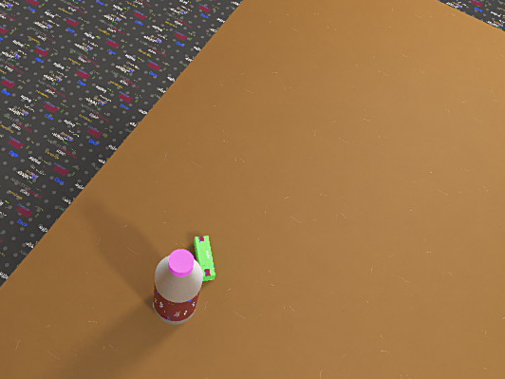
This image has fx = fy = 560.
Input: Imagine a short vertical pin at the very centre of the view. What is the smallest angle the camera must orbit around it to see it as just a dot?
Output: Roughly 33 deg
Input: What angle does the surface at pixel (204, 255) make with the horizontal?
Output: Roughly 0 deg
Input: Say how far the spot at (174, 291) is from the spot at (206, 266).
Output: Roughly 0.130 m
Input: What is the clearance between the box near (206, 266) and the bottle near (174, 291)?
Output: Roughly 0.021 m
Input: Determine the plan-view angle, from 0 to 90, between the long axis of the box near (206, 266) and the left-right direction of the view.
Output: Roughly 78 deg
